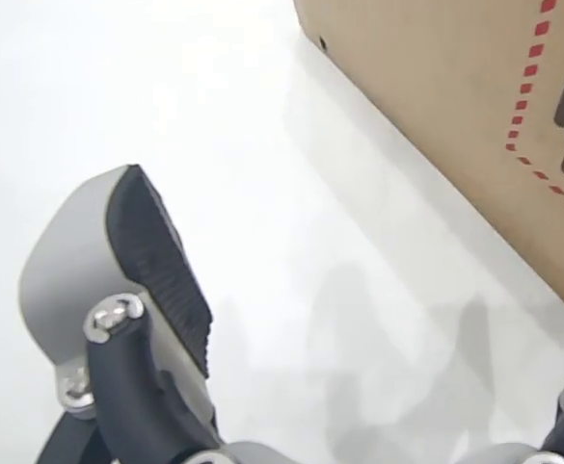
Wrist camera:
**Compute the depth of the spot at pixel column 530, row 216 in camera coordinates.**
It's 7.2 inches away.

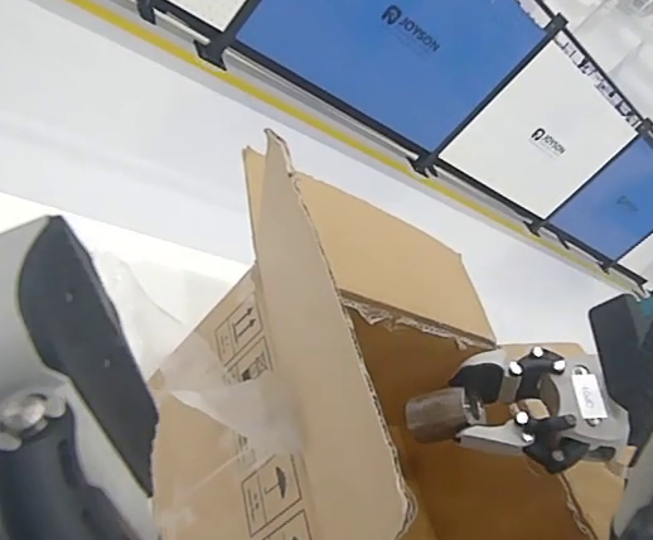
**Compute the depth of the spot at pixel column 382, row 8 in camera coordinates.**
It's 106.4 inches away.

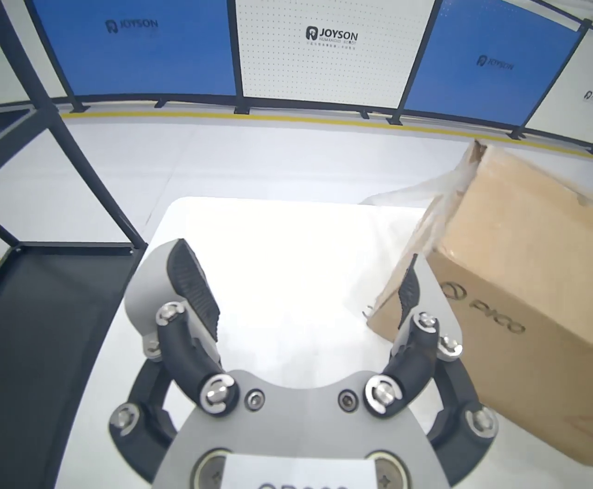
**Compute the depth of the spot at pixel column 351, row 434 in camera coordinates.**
It's 2.1 inches away.

